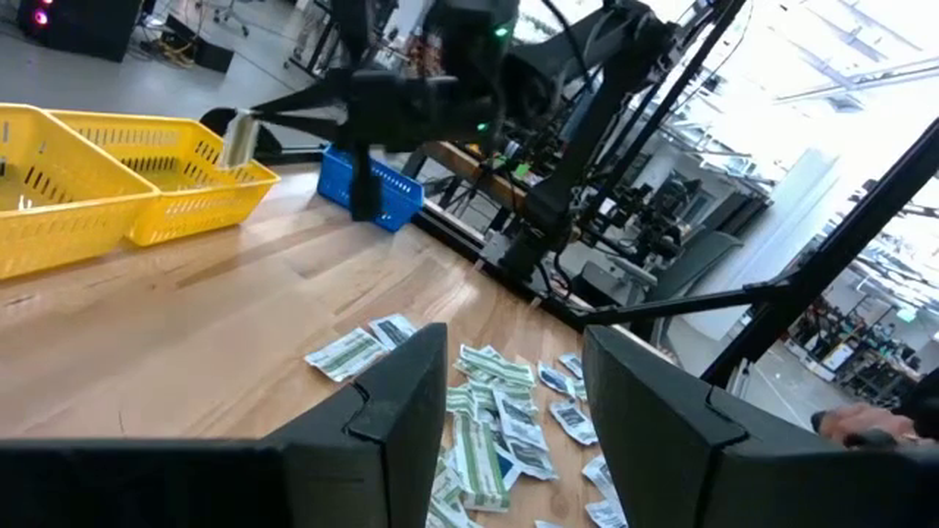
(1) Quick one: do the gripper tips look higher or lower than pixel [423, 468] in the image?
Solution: Higher
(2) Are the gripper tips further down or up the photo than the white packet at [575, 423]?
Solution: Up
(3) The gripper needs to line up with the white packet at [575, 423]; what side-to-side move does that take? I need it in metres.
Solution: Right: 0.097 m
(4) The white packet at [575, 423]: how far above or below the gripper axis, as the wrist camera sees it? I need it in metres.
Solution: Down: 0.266 m
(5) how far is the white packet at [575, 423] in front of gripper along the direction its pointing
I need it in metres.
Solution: 0.316 m
